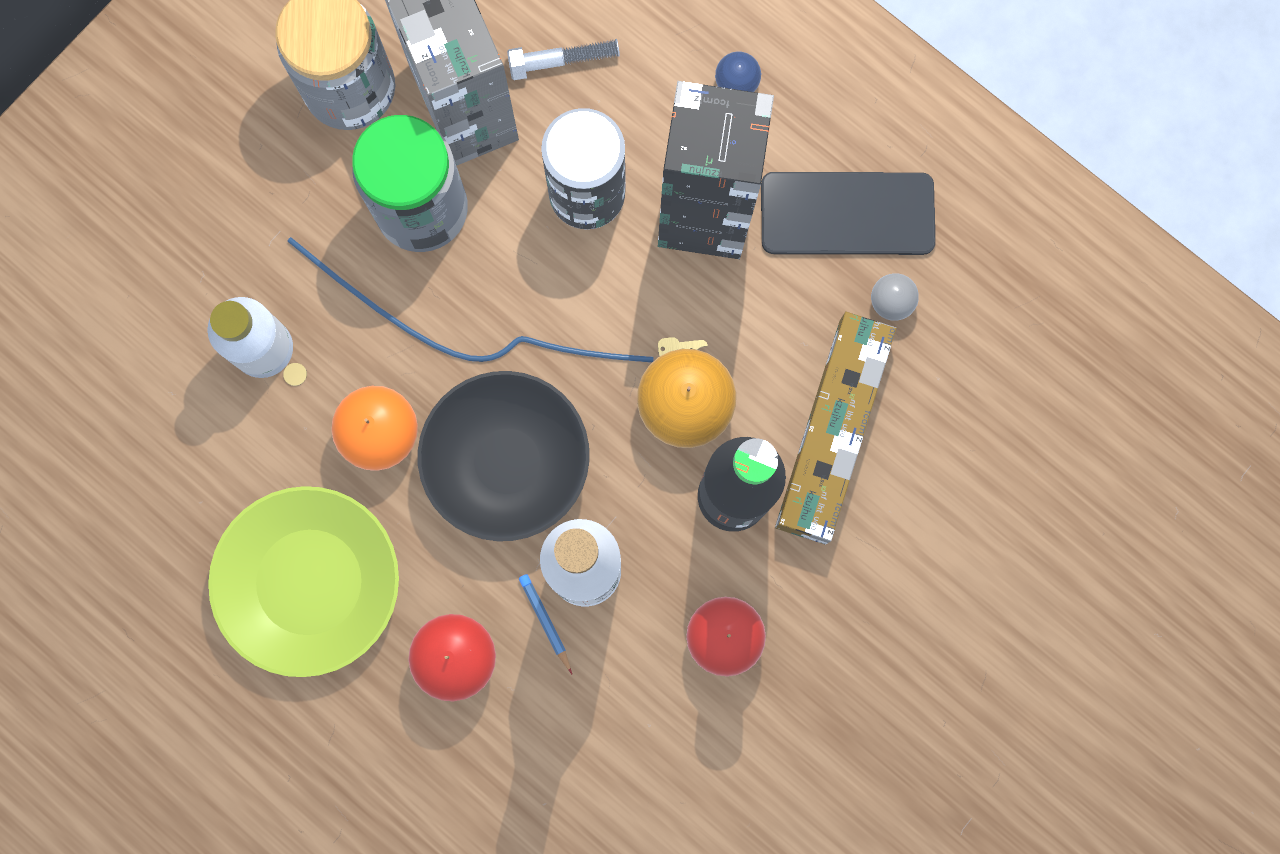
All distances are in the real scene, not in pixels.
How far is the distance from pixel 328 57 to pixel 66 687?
0.556 meters

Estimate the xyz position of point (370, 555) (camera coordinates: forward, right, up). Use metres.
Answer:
(1.246, -0.223, -0.106)

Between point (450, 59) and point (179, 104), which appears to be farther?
point (179, 104)

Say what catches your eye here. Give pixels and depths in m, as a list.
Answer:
- key (677, 345): 1.282 m

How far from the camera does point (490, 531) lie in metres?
1.234

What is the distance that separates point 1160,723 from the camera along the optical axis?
1.241 m

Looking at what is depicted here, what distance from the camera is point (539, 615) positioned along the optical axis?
1242 mm

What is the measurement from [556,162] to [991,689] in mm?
557

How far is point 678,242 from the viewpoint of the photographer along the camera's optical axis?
4.181ft

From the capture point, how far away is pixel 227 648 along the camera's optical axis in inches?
48.96

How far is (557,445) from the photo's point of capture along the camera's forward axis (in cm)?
126.3

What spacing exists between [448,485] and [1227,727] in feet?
2.209

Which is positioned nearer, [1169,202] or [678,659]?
[678,659]

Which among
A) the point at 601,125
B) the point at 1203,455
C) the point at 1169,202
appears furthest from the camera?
the point at 1169,202

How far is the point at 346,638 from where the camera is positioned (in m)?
1.234

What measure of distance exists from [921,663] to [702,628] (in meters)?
0.193

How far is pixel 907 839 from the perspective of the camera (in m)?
1.225

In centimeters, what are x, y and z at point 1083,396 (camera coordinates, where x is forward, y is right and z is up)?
(128.2, 37.8, 2.6)
